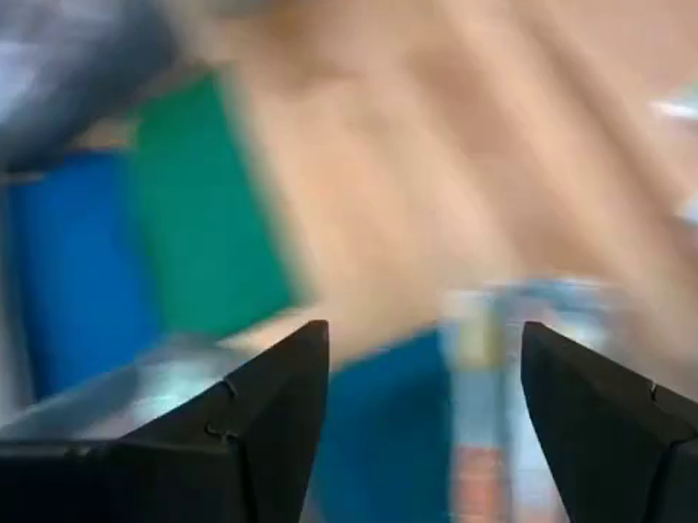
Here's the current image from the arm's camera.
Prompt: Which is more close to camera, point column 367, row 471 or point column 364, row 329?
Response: point column 367, row 471

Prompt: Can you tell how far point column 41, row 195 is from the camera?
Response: 39 cm

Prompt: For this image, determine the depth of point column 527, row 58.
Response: 28 cm

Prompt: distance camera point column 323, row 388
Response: 10 cm

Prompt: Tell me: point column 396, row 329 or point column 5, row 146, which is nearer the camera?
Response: point column 396, row 329

